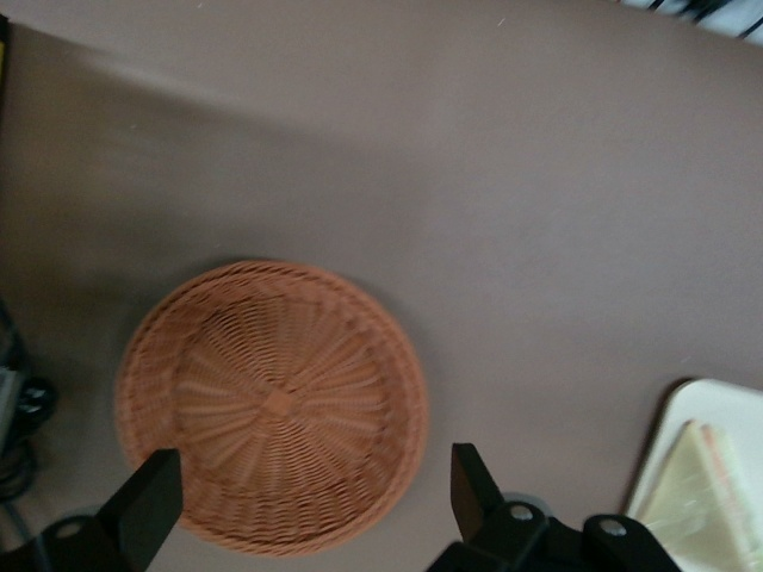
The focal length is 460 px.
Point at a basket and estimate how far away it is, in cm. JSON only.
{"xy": [268, 370], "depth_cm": 47.1}
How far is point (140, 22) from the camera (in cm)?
43.8
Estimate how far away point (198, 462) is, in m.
0.484
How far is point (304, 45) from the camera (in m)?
0.443
